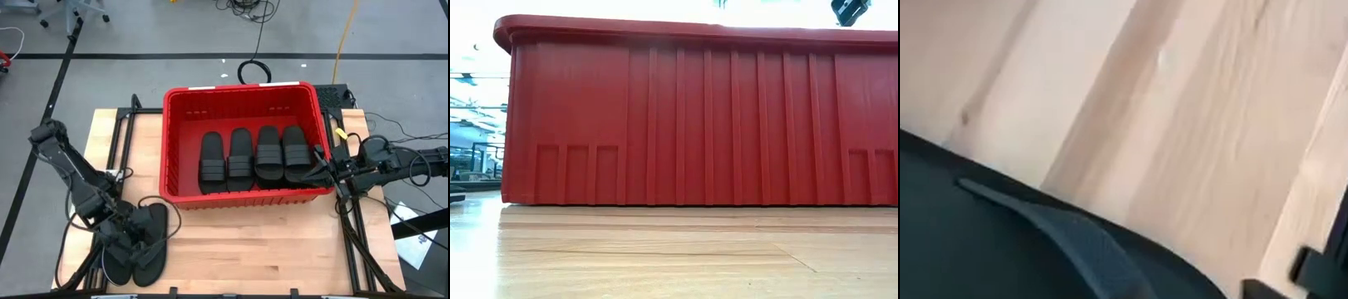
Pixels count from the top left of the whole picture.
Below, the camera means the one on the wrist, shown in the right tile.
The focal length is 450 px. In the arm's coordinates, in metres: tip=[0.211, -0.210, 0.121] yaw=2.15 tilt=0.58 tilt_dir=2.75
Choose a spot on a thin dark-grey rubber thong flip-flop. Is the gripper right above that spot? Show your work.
Thin dark-grey rubber thong flip-flop: at (917, 260)
Spot straight below the gripper: (1057, 247)
Offset right in the image ≈ -0.061 m
Offset up in the image ≈ -0.002 m
Image right, in the arm's axes = (cos(yaw), sin(yaw)) = (cos(2.15), sin(2.15)) = (-0.547, 0.837)
Image up, in the arm's axes = (-sin(yaw), cos(yaw)) = (-0.837, -0.547)
Move = offset right × image right + offset up × image up = -0.061 × (-0.547, 0.837) + (-0.002) × (-0.837, -0.547) = (0.035, -0.050) m
Goal = tip + move = (0.211, -0.210) + (0.035, -0.050) = (0.246, -0.260) m
Distance to move = √(0.035² + (-0.050)²) = 0.061 m
Lined up (within 0.02 m)? 0.061 ≥ 0.02, so no
